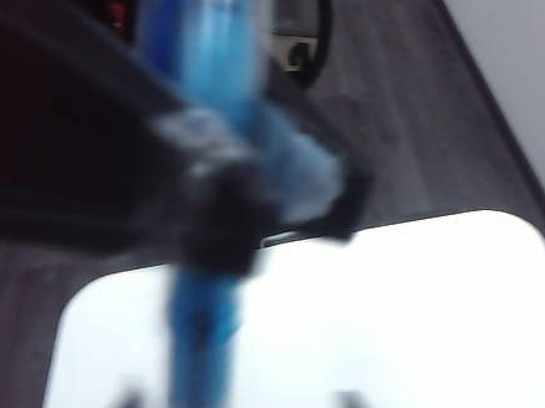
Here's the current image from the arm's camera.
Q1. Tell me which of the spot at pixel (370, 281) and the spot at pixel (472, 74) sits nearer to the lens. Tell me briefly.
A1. Looks like the spot at pixel (370, 281).

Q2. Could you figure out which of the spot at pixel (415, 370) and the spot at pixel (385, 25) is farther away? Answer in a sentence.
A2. The spot at pixel (385, 25) lies farther out.

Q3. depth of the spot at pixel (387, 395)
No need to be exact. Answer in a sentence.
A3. I'd say 46 centimeters.

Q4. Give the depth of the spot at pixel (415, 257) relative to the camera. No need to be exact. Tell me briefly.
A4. About 55 centimeters from the camera.

